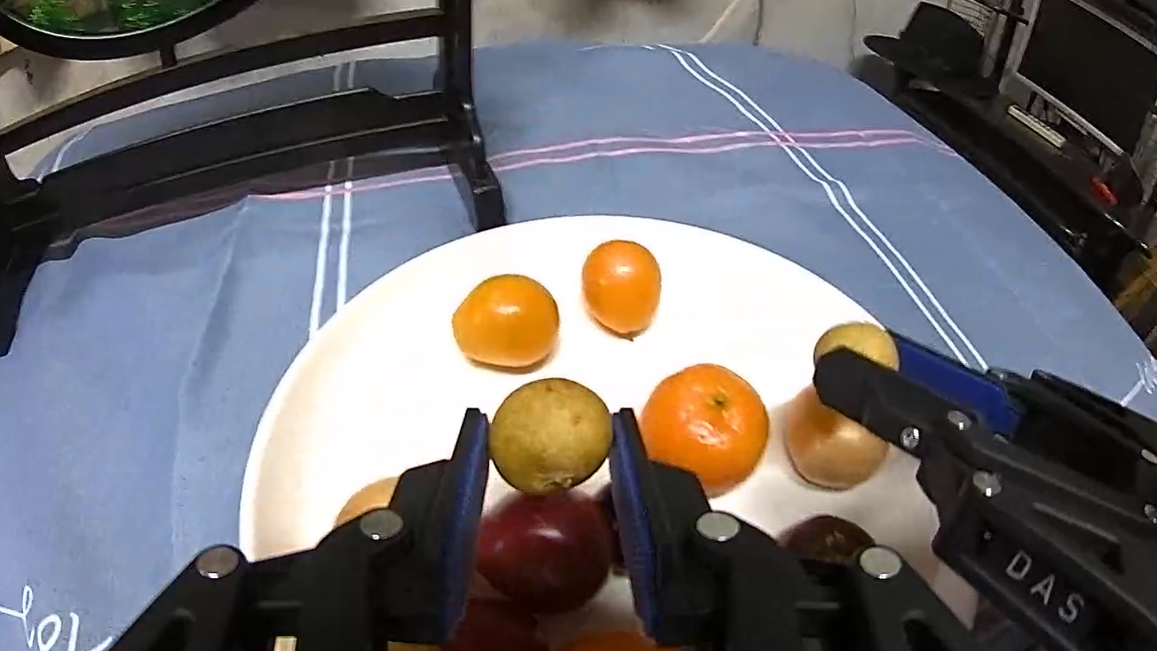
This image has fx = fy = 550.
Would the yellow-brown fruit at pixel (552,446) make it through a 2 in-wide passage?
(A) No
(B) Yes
(B)
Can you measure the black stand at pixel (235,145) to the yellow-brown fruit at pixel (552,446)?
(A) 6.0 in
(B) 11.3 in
(B)
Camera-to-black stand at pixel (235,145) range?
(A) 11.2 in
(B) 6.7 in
(A)
